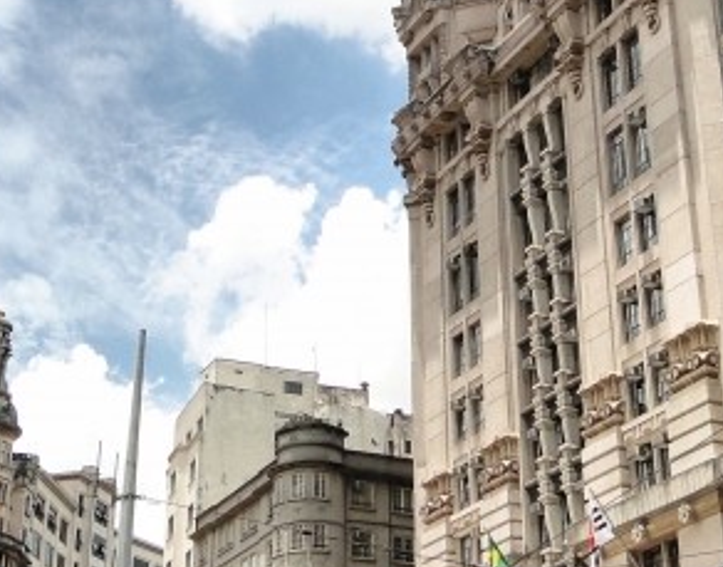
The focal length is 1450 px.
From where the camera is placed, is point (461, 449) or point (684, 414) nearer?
point (684, 414)

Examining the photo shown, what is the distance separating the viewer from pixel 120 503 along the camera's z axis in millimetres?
24161

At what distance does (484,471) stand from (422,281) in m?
11.3

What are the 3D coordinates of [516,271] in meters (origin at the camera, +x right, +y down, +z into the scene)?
(6.26, -0.50, 58.25)

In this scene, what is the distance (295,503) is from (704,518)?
36115 mm

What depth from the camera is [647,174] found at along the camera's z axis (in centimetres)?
5013

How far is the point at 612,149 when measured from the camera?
5319 centimetres

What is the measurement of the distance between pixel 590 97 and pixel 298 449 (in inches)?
1197

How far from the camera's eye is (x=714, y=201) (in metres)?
46.3

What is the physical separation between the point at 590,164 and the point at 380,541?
30.4 m

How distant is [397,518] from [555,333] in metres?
26.8

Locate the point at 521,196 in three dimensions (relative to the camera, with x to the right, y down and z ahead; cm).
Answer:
(655, -355, 5901)

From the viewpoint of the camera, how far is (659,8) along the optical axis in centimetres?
5048

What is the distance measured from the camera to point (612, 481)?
4855 cm

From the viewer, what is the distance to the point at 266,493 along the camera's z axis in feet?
263

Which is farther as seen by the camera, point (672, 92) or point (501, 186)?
point (501, 186)

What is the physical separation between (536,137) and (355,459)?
25.9m

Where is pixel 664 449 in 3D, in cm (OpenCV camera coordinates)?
(984, 538, 4671)

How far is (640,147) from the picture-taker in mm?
51374

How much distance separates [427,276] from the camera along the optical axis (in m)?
65.3

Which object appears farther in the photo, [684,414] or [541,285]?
[541,285]
